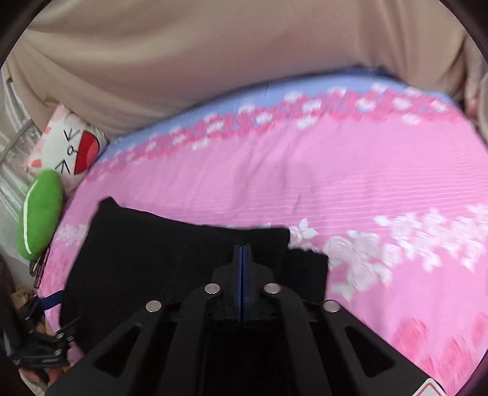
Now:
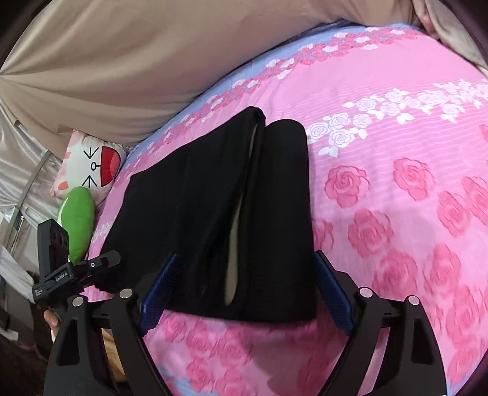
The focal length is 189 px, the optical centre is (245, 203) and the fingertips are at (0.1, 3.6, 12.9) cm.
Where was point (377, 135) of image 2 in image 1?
[399, 282]
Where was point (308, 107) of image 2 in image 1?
[332, 202]
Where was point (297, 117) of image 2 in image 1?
[317, 215]
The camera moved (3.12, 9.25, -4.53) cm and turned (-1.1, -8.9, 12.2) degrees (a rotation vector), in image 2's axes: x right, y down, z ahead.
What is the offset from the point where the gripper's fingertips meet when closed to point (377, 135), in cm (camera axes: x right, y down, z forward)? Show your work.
In image 1: (399, 282)
Lens distortion: too large to triangulate
Depth ≈ 12.7 cm
Right of the camera ≈ 11.6 cm
Down from the camera ≈ -6.0 cm
From the fingertips = (right, down, depth) − fingertips = (11.6, -6.0, 12.7) − (0.1, 3.6, 12.9) = (11.5, -9.6, -0.2) cm
Would the fingertips close on that exact spot? no
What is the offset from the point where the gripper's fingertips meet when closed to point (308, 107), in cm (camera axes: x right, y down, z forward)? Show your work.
In image 1: (332, 202)
Lens distortion: too large to triangulate
Depth ≈ 20.0 cm
Right of the camera ≈ 7.7 cm
Down from the camera ≈ -11.8 cm
From the fingertips = (right, down, depth) − fingertips = (7.7, -11.8, 20.0) − (0.1, 3.6, 12.9) = (7.6, -15.4, 7.1) cm
Would the fingertips close on that exact spot? no
